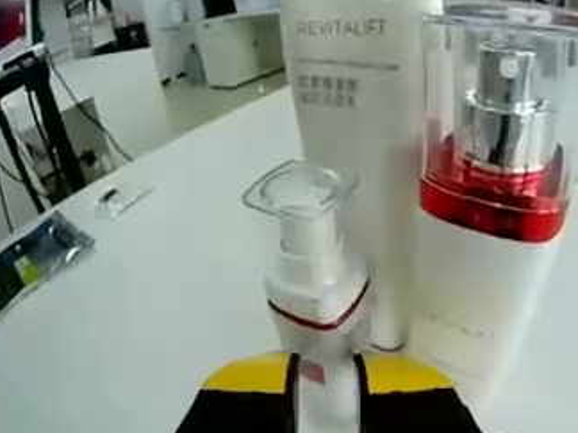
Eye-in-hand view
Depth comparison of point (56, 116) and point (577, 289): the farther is point (56, 116).
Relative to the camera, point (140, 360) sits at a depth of 21 cm.
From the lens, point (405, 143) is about 9 cm away.
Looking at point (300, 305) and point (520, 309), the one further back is point (300, 305).
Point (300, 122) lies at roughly 12 cm from the camera.
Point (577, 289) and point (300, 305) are 20 cm apart.
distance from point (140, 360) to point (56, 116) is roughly 58 cm
